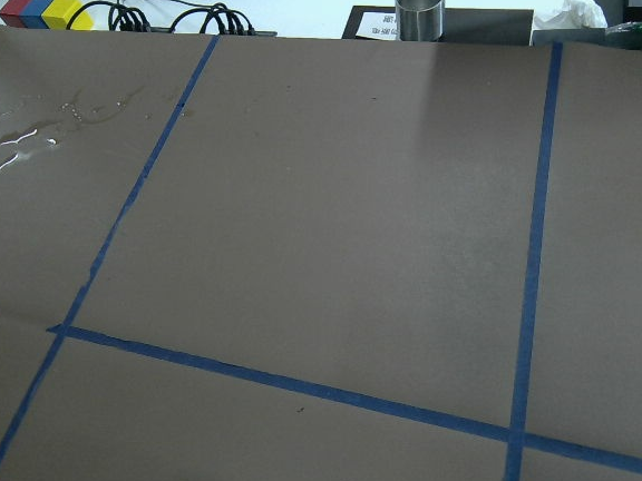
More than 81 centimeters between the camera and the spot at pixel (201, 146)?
No.
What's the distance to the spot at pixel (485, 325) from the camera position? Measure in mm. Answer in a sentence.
Looking through the camera, the spot at pixel (485, 325) is about 407 millimeters away.
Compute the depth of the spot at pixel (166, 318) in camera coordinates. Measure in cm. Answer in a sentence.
The distance from the camera to the spot at pixel (166, 318) is 46.2 centimeters.
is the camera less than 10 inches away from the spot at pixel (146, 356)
No.
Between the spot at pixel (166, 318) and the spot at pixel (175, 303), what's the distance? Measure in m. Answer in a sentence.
The spot at pixel (166, 318) and the spot at pixel (175, 303) sit about 0.016 meters from each other.
